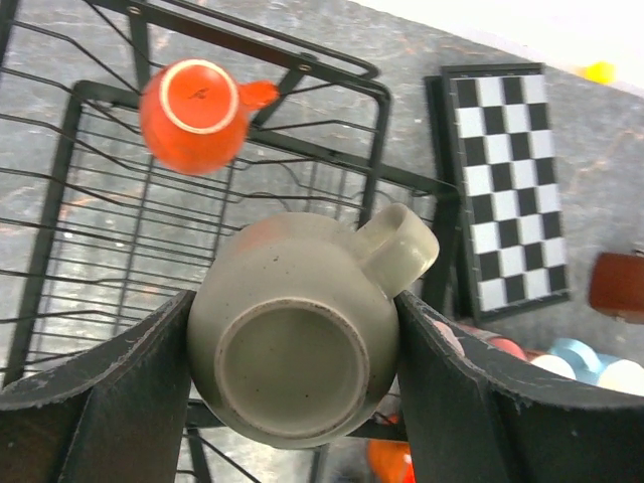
Say right or left: which way should the orange cup move to be centred horizontally in this photo?
right
Toward the orange cup: does the grey-beige mug go closer to the camera or farther from the camera?
farther
In the photo, does the grey-beige mug lie right or left of the orange cup?
right
If the robot picked up the orange cup, which way would it have to carry it in the image to reach the grey-beige mug, down or up?
down
